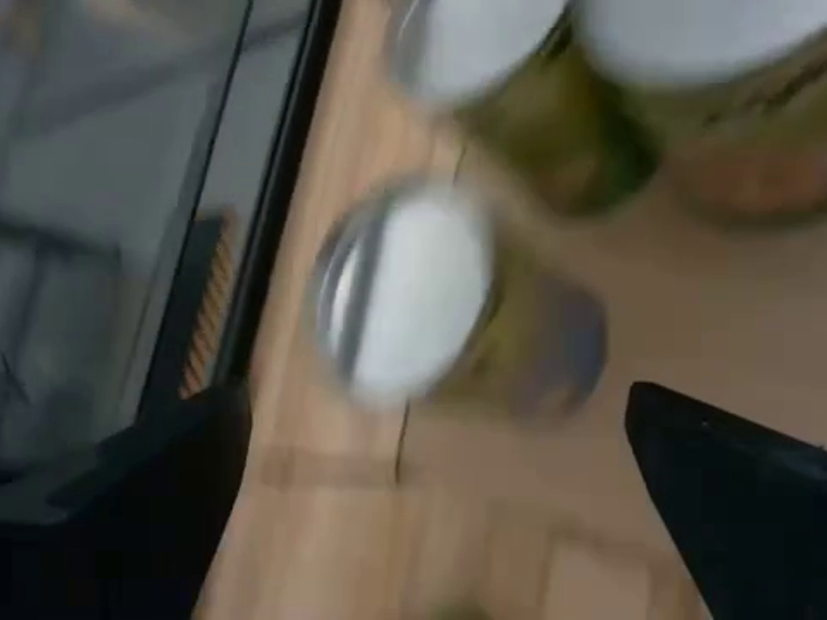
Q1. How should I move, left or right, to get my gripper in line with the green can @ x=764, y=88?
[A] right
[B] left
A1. A

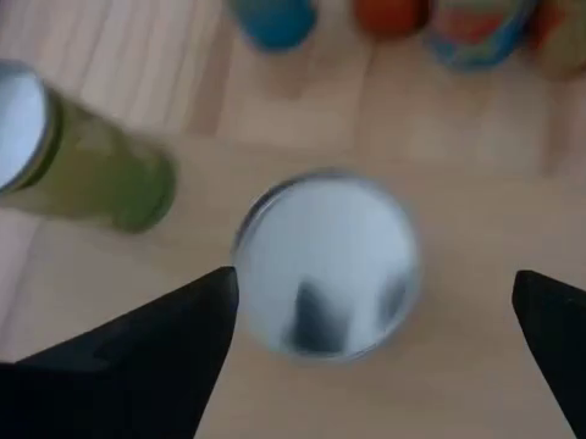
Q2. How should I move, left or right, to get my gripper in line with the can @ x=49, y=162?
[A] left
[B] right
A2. A

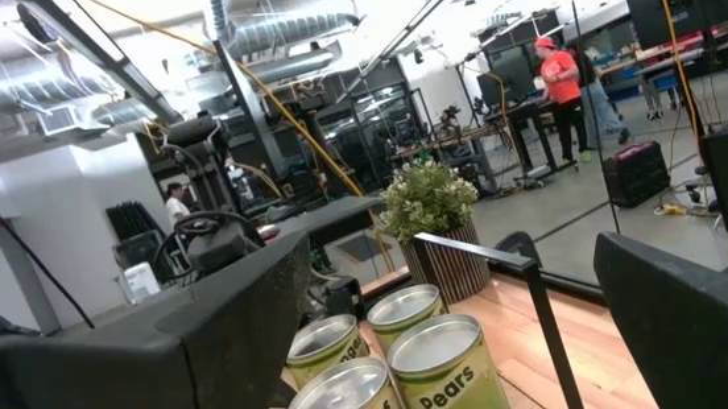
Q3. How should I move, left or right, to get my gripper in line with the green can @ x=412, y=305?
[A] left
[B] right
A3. A

